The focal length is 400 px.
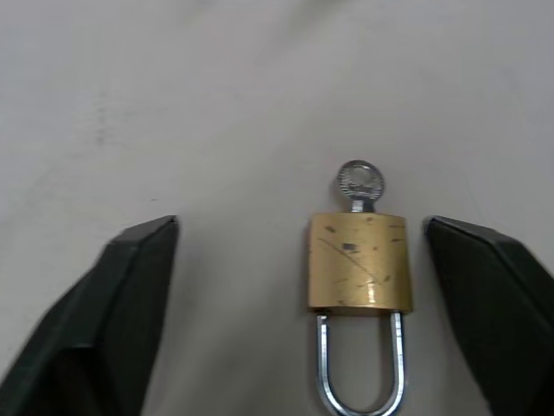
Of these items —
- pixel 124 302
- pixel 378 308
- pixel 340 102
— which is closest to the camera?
pixel 124 302

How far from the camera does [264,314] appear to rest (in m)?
0.10

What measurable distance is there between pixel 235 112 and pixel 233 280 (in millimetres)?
49

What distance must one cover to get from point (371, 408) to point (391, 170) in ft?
0.20

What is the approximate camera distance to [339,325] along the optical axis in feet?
0.32

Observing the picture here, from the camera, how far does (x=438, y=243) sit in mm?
94

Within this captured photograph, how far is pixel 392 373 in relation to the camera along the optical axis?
0.302 ft

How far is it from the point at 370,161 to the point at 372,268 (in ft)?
0.11

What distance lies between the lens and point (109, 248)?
0.07 metres

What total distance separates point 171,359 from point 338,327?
0.04 meters

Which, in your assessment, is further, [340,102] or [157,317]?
[340,102]

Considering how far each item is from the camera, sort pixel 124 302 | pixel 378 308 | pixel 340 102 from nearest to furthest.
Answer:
pixel 124 302 → pixel 378 308 → pixel 340 102

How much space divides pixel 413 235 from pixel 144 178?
73 millimetres

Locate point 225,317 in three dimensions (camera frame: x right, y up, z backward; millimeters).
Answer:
(-12, -26, -97)

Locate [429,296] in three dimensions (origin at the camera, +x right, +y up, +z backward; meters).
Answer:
(0.037, -0.022, -0.099)

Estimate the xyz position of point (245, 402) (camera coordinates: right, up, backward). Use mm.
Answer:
(-7, -44, -89)

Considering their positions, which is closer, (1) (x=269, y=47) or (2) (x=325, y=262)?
(2) (x=325, y=262)

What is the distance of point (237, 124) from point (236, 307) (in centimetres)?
5.2

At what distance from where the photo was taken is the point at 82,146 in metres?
0.11

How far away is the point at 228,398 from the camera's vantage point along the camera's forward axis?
90mm

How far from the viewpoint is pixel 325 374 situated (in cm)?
9.0

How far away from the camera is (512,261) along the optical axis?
7.2 cm

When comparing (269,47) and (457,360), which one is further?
(269,47)
